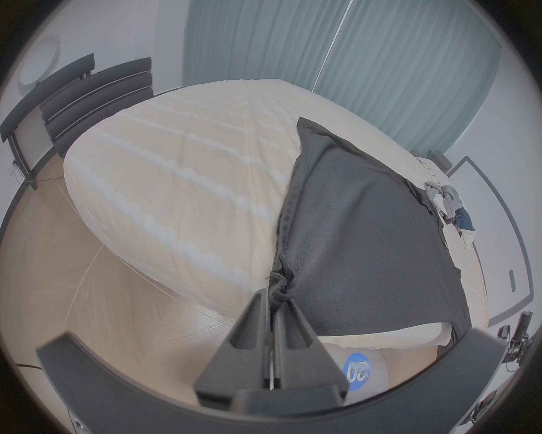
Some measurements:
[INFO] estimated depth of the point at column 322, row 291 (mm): 131
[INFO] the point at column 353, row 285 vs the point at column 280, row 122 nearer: point at column 353, row 285
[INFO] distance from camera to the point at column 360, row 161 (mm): 330
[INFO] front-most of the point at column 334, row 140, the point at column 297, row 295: point at column 297, row 295
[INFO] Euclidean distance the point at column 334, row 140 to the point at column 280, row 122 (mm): 144
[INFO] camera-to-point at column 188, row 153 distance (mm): 186
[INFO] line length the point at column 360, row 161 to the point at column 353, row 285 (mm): 322
